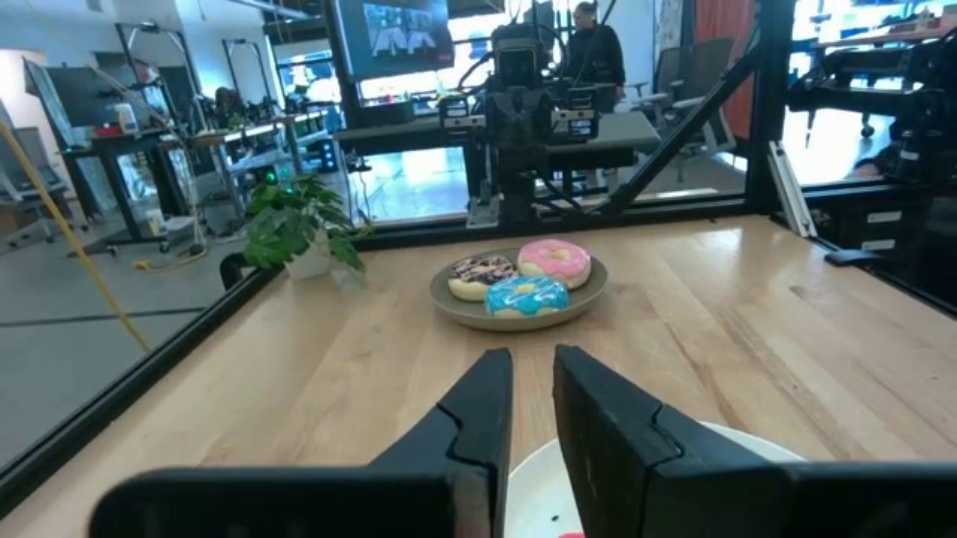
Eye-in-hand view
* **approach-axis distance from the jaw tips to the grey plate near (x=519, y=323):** 30 cm.
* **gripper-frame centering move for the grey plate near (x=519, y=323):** Right: 2 cm and down: 14 cm.
